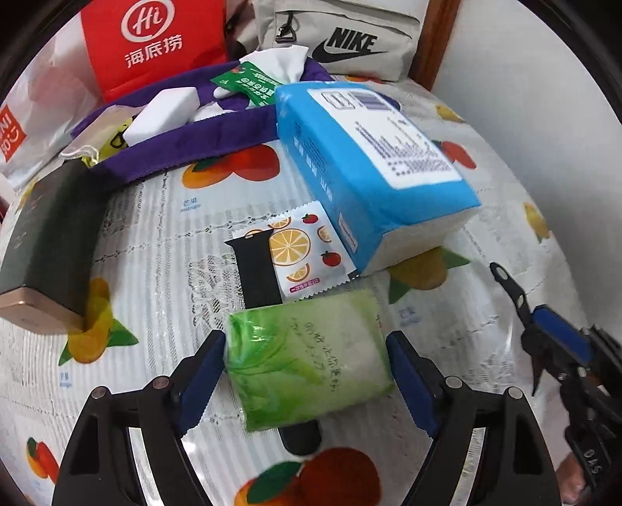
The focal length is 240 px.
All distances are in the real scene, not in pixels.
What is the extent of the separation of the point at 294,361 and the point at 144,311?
104 millimetres

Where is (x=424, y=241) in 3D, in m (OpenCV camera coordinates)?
(0.071, -0.018, 0.132)

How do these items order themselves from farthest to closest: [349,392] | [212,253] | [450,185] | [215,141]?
[215,141] → [212,253] → [450,185] → [349,392]

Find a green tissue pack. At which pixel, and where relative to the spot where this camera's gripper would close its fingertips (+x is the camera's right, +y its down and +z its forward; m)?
(311, 356), offset (0.002, 0.001, -0.035)

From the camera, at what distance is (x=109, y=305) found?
12.2 cm

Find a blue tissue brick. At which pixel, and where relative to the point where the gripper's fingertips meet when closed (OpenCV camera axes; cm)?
[373, 167], offset (3.5, -8.7, -1.9)

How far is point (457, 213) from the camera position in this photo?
11.0 centimetres

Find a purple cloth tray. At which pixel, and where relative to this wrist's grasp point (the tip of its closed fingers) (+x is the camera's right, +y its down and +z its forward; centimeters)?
[187, 136], offset (-9.8, -14.4, 2.5)

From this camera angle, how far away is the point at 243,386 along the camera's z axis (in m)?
0.086

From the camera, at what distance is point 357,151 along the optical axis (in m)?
0.116

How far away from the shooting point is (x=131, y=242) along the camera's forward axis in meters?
0.145

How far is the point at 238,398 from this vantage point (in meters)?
0.086

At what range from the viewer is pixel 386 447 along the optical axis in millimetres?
102

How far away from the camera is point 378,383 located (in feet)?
0.317

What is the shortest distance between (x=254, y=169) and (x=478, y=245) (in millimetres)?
205

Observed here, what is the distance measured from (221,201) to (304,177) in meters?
0.066

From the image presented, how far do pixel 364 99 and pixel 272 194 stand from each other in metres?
0.106

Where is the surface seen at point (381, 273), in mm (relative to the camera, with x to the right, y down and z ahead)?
(48, 2, 150)

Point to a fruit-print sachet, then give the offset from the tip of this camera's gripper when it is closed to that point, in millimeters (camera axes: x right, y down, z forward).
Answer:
[307, 253], offset (1, -45, 17)

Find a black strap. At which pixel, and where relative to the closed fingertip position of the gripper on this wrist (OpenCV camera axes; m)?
(259, 273), offset (-0.028, -0.033, 0.011)

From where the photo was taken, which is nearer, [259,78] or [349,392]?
[349,392]

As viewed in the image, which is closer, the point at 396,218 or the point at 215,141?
the point at 396,218
